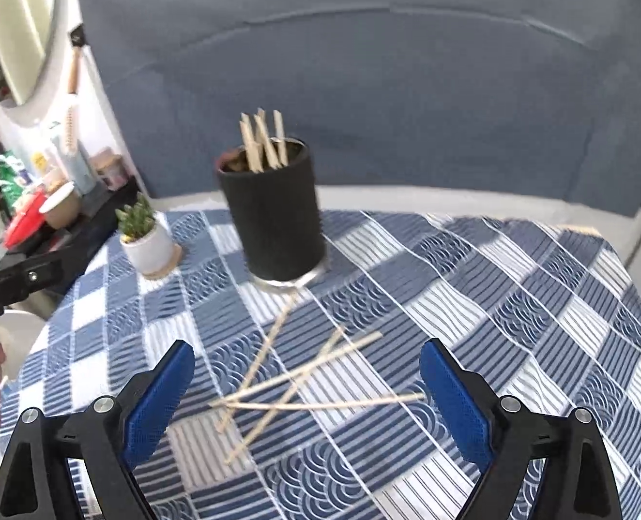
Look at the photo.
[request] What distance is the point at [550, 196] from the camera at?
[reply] Somewhere near 431 millimeters.
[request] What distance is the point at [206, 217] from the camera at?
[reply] Somewhere near 517 millimeters.
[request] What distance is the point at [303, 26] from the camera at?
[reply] Somewhere near 337 millimeters.
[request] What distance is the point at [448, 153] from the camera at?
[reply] Somewhere near 438 millimeters.
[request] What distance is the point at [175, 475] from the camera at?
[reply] Somewhere near 209 millimeters.
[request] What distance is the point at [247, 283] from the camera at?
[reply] Somewhere near 394 millimeters.
